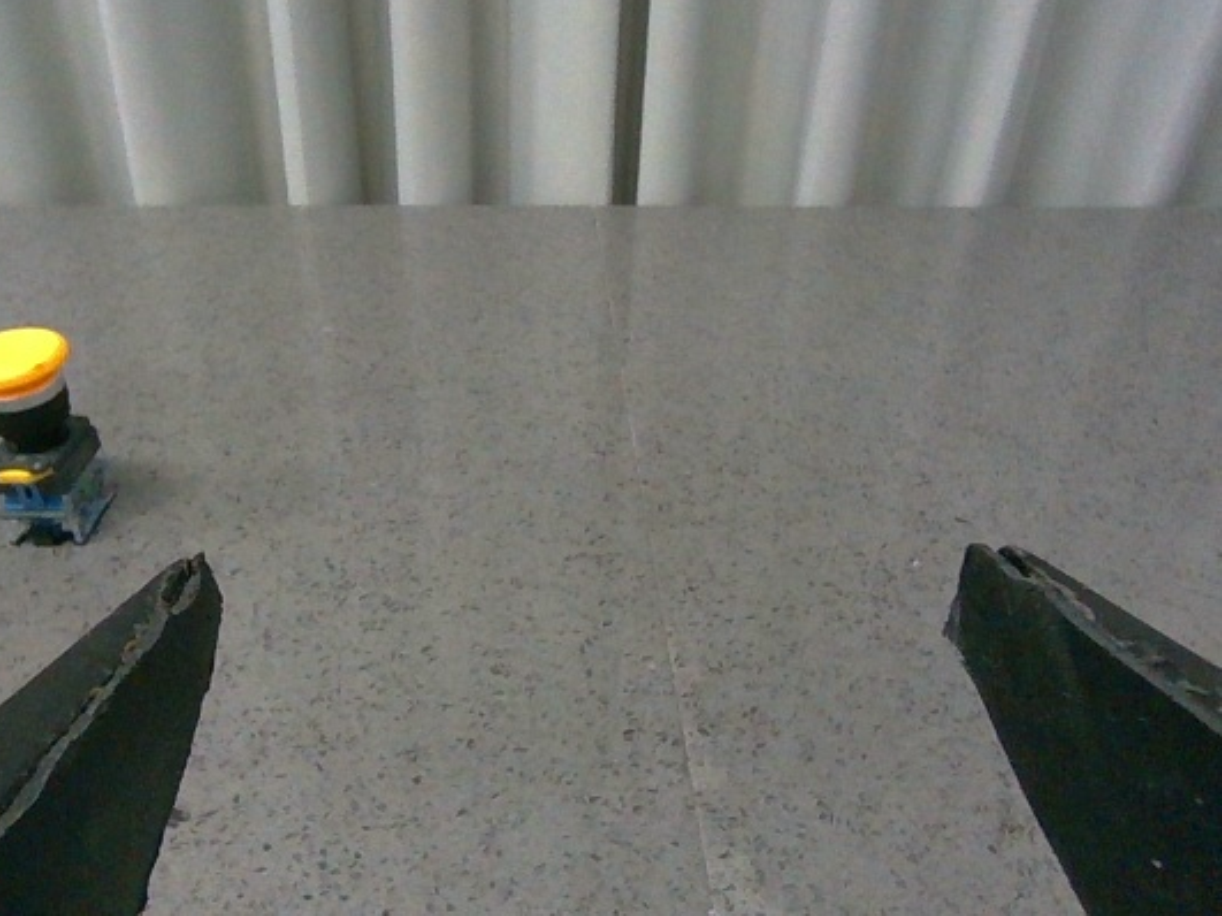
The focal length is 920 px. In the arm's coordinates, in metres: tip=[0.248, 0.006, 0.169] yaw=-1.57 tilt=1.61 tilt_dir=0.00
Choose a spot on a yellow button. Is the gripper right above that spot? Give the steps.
Yellow button: at (12, 362)
Going straight down, the gripper lands: below the picture
Error right in the picture ≈ -0.174 m
Error up in the picture ≈ 0.203 m
Picture right, in the arm's axes = (cos(yaw), sin(yaw)) = (cos(-1.57), sin(-1.57)) = (0.001, -1.000)
Picture up, in the arm's axes = (-sin(yaw), cos(yaw)) = (1.000, 0.001)
Move = error right × picture right + error up × picture up = -0.174 × (0.001, -1.000) + 0.203 × (1.000, 0.001) = (0.203, 0.174) m
New position = tip + move = (0.248, 0.006) + (0.203, 0.174) = (0.451, 0.180) m
Length of the move = √(0.203² + 0.174²) = 0.267 m
Lined up (within 0.02 m)? 0.267 ≥ 0.02, so no
